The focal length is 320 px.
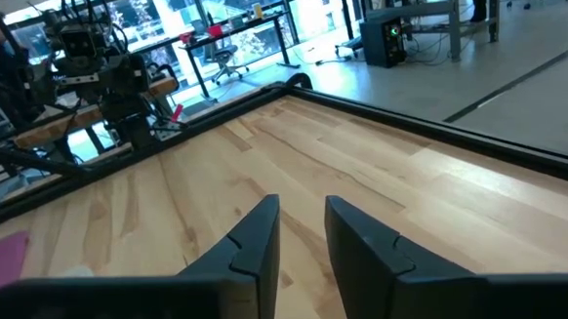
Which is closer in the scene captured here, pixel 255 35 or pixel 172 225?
pixel 172 225

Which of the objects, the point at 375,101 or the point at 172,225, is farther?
the point at 375,101

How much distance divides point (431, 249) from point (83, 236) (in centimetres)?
49.4

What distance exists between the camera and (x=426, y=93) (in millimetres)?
2701

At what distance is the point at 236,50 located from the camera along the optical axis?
13.907 ft

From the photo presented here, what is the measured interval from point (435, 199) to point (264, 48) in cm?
434.5

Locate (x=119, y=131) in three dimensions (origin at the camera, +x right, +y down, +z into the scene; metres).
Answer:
(-0.363, -0.062, 0.693)

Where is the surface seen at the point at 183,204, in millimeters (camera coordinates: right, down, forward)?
(-155, 69, 491)

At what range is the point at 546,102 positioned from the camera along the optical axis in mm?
2048

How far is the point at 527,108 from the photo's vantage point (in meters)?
2.05

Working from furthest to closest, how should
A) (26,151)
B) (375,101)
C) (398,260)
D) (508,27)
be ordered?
(508,27) > (375,101) > (26,151) > (398,260)

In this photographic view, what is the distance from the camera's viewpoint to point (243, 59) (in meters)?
4.31

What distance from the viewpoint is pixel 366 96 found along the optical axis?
9.907 ft

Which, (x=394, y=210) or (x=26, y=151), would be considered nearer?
(x=394, y=210)

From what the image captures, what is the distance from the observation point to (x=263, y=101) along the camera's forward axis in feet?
2.70

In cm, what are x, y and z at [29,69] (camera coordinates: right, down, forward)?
(-37.1, -13.1, 45.3)

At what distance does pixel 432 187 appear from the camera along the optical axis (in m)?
0.37

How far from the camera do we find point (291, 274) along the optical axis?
315 mm

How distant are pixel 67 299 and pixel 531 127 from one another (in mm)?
2375

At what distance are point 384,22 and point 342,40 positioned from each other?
4.020 ft

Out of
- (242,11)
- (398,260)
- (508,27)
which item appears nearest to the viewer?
(398,260)

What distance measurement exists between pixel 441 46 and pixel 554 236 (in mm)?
3893

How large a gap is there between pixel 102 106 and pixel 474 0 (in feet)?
13.21
